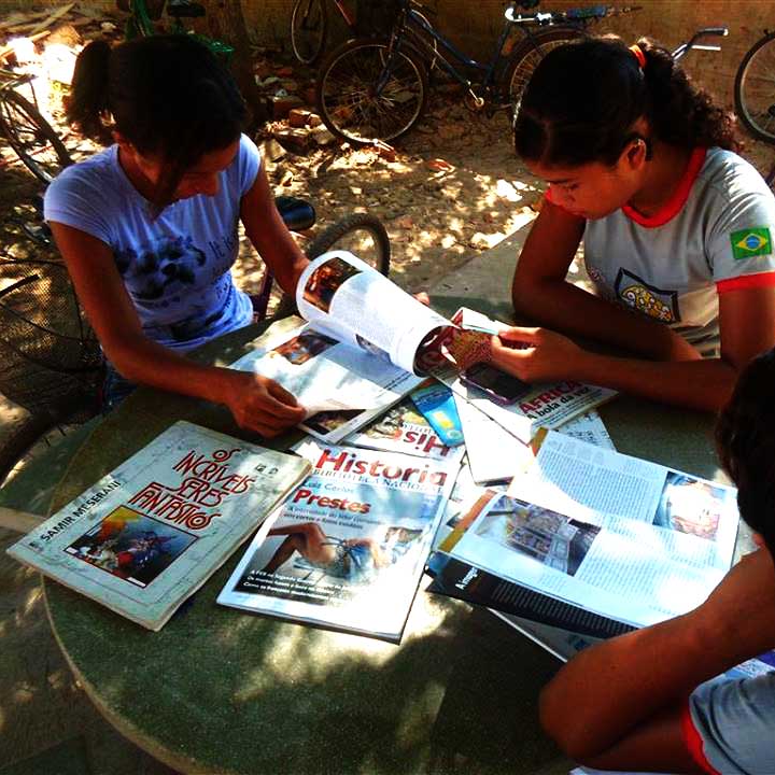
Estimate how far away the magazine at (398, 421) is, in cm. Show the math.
Endpoints: (344, 440), (463, 456)
Actual span ≈ 24.0 cm
Apparent span = √((463 − 344)² + (456 − 440)²) = 120 px
Focal length ≈ 700 px
Depth = focal length × actual span ÷ apparent span = 700 × 24.0 ÷ 120 = 140.0 cm
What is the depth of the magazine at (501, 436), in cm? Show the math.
Endpoints: (486, 400), (486, 485)
Actual span ≈ 16.5 cm
Apparent span = 485 − 400 = 85 px
Depth = focal length × actual span ÷ apparent span = 700 × 16.5 ÷ 85 = 135.9 cm
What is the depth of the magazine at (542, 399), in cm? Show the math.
Endpoints: (451, 319), (594, 409)
Actual span ≈ 35.9 cm
Apparent span = √((594 − 451)² + (409 − 319)²) = 169 px
Depth = focal length × actual span ÷ apparent span = 700 × 35.9 ÷ 169 = 148.7 cm
